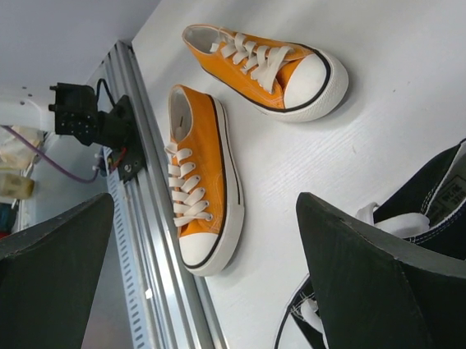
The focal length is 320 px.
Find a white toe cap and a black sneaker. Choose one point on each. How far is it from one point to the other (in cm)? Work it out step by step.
White toe cap: at (307, 78), depth ≈ 32.7 cm
Black sneaker: at (430, 212), depth ≈ 21.8 cm
Gap across the image ≈ 12.9 cm
Depth gap = 32.7 − 21.8 = 10.9 cm
Straight-line distance = √(gap across the image² + depth gap²) = √(12.9² + 10.9²) = 16.9 cm
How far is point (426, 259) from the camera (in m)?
0.076
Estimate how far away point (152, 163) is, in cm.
55.7
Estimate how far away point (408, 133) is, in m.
0.289
